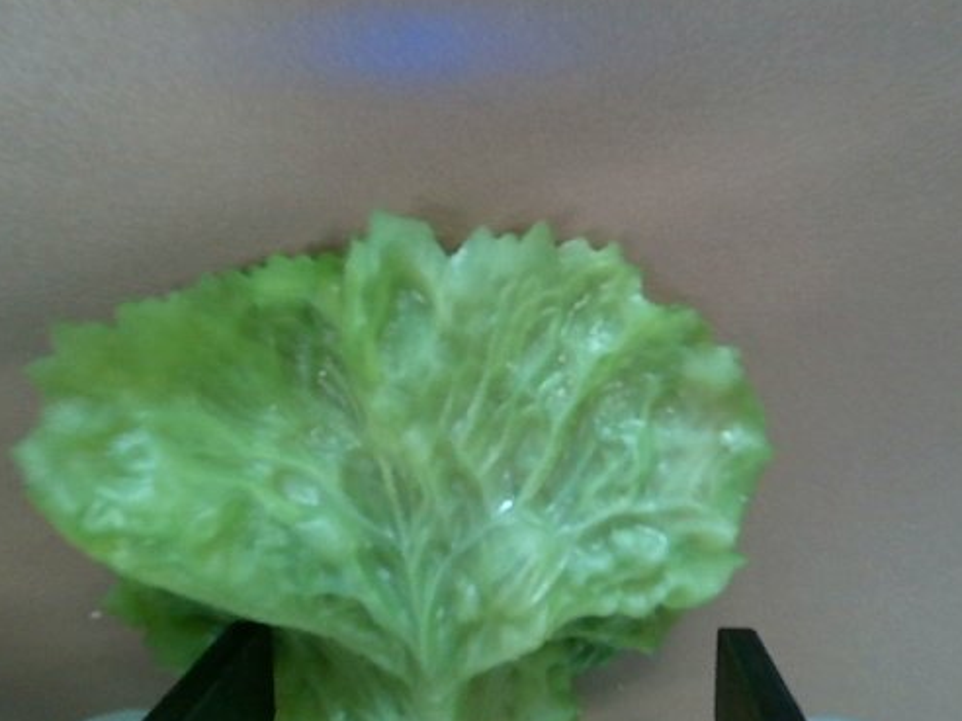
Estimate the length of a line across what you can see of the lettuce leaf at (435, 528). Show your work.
Physical size ≈ 10.7 cm
Endpoints: (32, 499), (736, 550)
Size in pixels = √((736 - 32)² + (550 - 499)²) = 706 px
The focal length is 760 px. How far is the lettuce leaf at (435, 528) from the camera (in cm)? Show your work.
Distance = focal length × physical size / size in pixels = 760 × 10.7 / 706 = 11.5 cm
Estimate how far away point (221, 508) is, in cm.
10.9
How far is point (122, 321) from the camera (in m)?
0.11
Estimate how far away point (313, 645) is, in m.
0.13
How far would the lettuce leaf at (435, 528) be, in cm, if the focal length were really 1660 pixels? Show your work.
Distance = focal length × physical size / size in pixels = 1660 × 10.7 / 706 = 25.2 cm
